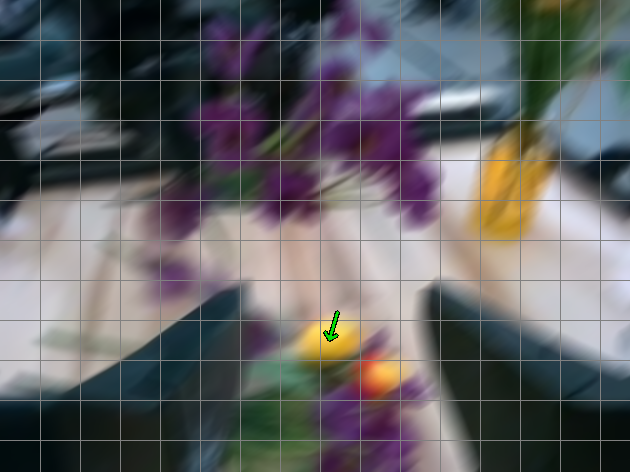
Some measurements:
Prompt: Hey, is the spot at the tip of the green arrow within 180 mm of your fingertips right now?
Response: nope

